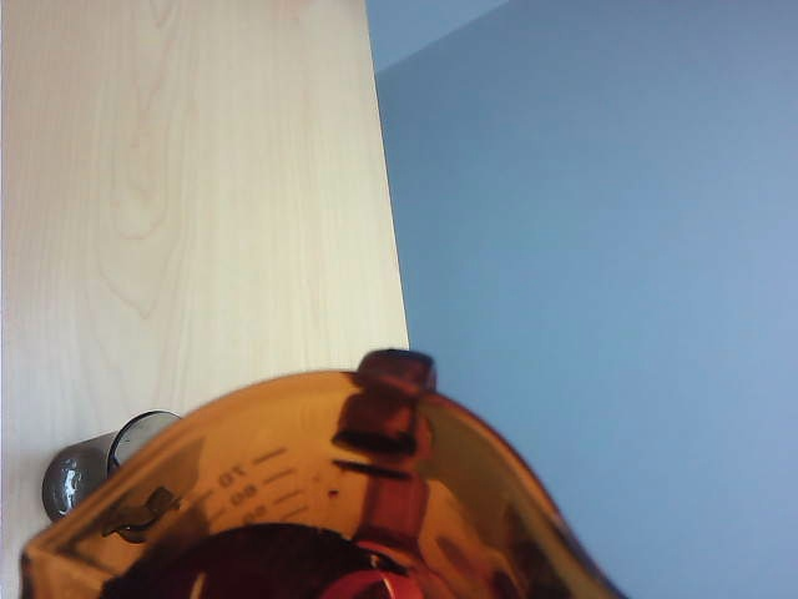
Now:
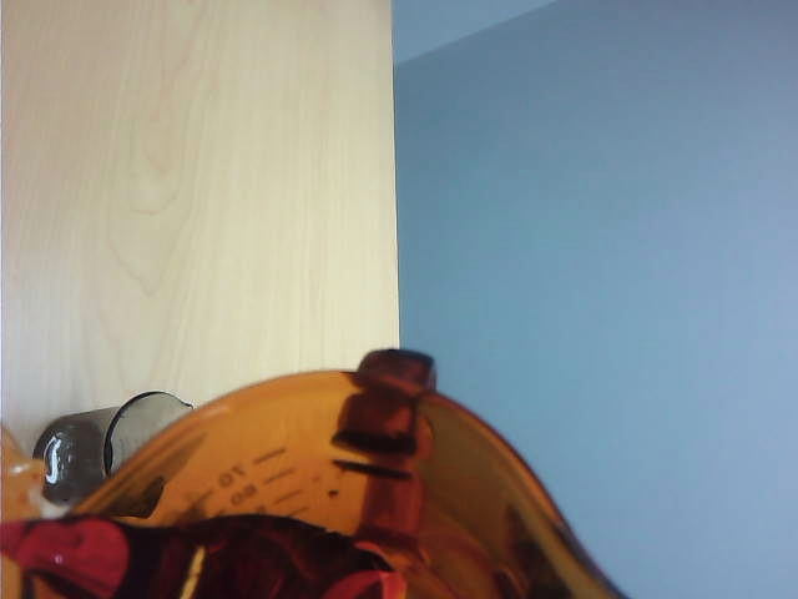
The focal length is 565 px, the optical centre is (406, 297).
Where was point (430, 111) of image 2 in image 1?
[421, 112]
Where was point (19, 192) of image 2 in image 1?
[4, 231]
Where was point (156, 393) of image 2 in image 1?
[158, 413]
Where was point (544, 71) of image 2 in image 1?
[529, 58]
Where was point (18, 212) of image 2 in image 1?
[4, 251]
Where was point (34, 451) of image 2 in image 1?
[43, 482]
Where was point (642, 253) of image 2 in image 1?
[648, 228]
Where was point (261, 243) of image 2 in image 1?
[255, 258]
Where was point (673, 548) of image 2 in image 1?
[713, 522]
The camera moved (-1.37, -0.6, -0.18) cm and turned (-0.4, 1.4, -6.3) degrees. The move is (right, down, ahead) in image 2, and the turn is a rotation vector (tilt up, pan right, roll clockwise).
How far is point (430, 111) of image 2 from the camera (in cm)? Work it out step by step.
In image 1: (421, 112)
Lens distortion: small
With the camera's turn undone = (421, 112) rotated by (0.4, -1.4, 6.3) degrees = (428, 110)
Disparity in x = 428 - 430 = -2 px, too small to triangulate
Depth by eye ≈ 228.1 cm
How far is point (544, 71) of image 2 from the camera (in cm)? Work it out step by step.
In image 1: (529, 58)
Lens distortion: small
With the camera's turn undone = (529, 58) rotated by (0.4, -1.4, 6.3) degrees = (541, 69)
Disparity in x = 541 - 544 = -3 px, too small to triangulate
Depth by eye ≈ 207.5 cm
